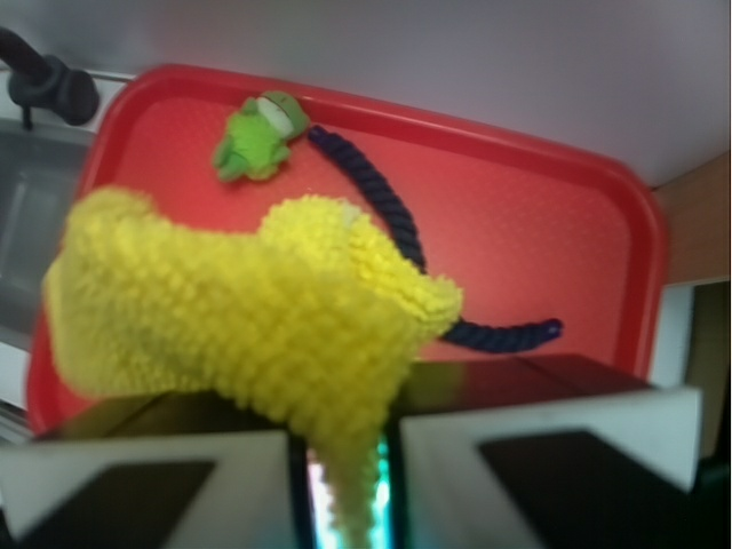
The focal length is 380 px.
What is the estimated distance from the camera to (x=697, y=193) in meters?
0.224

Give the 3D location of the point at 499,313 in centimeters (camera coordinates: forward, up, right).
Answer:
(25.9, -2.3, 10.5)

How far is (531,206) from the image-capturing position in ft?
0.887

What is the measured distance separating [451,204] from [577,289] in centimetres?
10.8

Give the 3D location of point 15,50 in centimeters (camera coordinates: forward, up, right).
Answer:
(22.3, 15.6, -22.6)

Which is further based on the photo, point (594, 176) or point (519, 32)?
point (594, 176)

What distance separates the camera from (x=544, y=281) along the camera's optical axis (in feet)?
0.860

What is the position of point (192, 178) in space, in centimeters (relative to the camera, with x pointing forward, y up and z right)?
(28.1, 7.6, -11.7)

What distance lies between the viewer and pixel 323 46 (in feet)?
0.771

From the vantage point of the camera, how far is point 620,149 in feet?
0.816

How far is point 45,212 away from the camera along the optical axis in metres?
0.300

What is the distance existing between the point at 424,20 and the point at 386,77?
55 mm

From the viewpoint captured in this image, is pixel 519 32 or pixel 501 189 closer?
pixel 519 32

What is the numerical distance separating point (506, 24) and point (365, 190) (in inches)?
5.00

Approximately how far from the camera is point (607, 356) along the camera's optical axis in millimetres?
254

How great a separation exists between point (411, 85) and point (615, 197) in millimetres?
170

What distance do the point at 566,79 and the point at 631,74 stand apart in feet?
0.113

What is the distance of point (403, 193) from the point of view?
0.275 metres

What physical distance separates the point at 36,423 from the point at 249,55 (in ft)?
1.017

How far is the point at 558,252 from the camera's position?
265mm

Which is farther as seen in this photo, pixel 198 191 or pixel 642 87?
pixel 198 191
